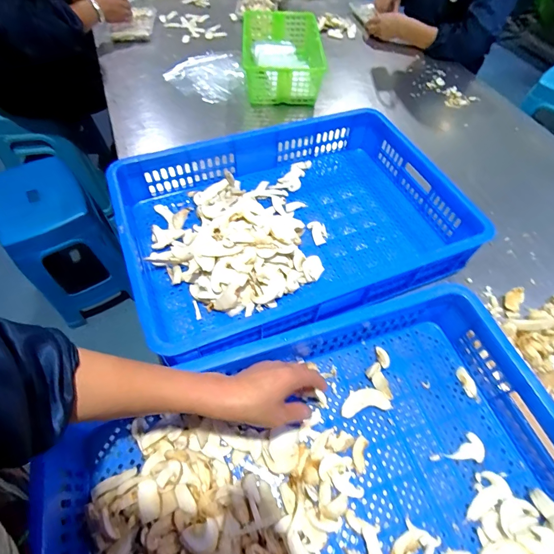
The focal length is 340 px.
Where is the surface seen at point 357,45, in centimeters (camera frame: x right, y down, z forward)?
(27.9, -80.4, 118.2)

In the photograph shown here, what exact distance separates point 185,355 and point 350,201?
1.603 feet

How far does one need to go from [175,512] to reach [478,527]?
372mm

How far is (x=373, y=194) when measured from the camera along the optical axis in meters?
0.761

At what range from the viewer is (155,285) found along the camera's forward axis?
1.953 ft

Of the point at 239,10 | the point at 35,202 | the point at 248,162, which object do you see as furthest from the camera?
the point at 239,10

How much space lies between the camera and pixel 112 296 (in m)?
1.341

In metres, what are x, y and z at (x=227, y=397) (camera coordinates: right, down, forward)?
(-0.051, 0.124, 0.352)

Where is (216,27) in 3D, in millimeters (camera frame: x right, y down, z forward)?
(-212, -874, 1194)

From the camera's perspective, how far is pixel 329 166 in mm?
811

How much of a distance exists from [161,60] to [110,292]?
820 mm

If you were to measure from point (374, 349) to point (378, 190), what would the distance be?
15.36 inches

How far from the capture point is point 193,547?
37.5 cm

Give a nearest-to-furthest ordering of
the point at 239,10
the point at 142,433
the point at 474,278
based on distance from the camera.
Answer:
1. the point at 142,433
2. the point at 474,278
3. the point at 239,10

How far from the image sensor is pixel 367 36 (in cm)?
121.6

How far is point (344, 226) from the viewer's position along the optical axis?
0.703 m

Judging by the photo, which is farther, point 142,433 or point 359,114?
point 359,114

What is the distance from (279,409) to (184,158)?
51.2 cm

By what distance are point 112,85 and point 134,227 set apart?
1.886 feet

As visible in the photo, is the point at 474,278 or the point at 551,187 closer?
the point at 474,278

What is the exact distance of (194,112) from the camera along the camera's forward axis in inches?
35.92

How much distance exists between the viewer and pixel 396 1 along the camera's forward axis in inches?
48.98

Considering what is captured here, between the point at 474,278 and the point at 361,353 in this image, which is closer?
the point at 361,353
